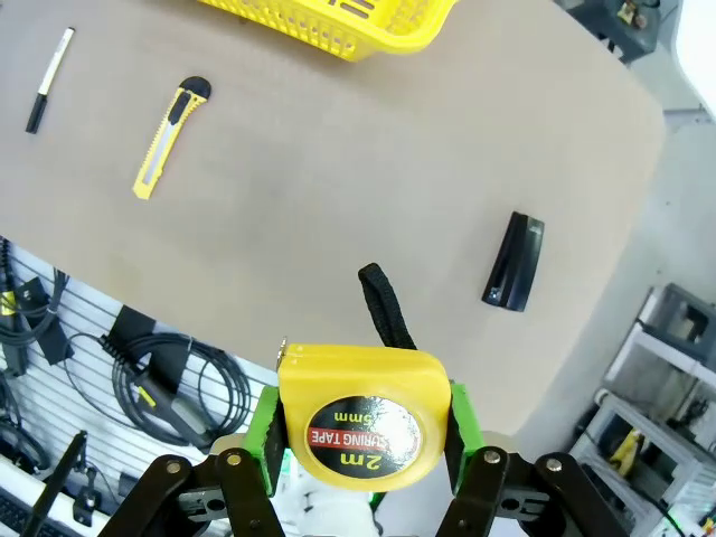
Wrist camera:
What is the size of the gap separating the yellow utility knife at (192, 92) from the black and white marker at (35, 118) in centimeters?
16.0
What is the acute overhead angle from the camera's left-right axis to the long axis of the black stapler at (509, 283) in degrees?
73
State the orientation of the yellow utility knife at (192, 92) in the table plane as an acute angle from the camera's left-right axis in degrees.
56
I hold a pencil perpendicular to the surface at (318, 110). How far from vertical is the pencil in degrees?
0
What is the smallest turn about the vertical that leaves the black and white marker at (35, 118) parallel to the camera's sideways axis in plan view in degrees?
68
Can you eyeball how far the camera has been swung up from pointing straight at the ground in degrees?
16
